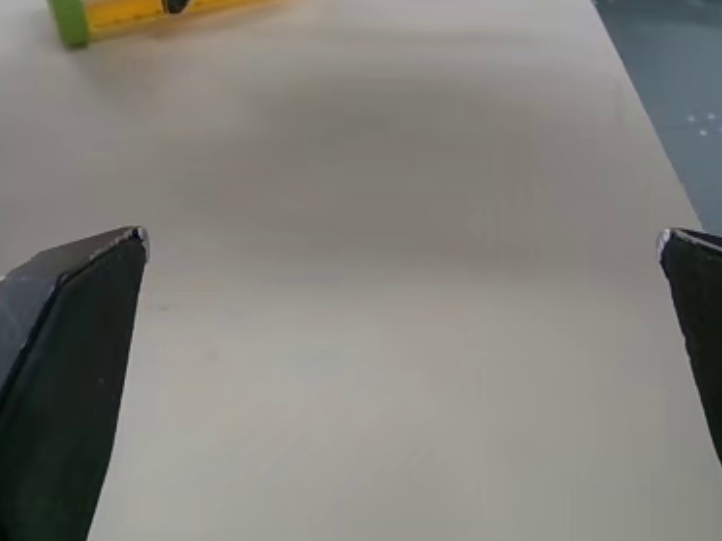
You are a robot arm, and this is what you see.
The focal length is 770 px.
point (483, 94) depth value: 29.8 cm
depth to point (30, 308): 7.2 cm
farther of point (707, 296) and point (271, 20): point (271, 20)
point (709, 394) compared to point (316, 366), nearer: point (709, 394)
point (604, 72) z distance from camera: 30.9 cm
